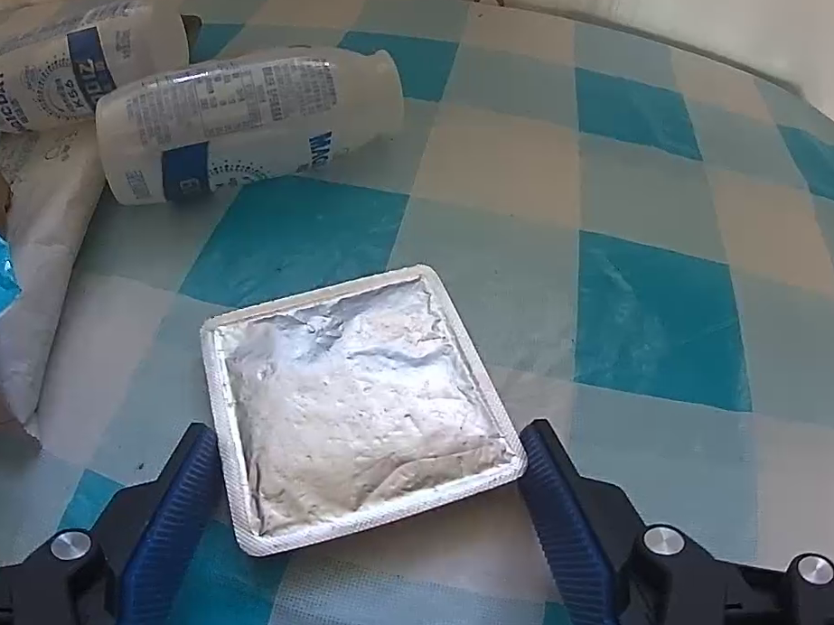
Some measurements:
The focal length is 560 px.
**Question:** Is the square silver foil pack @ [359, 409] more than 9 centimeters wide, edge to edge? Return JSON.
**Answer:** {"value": false}

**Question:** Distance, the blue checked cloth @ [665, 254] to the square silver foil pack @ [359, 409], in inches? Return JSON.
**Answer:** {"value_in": 4.4}

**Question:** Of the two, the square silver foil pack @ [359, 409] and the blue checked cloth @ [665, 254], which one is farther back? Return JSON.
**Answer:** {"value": "blue checked cloth"}

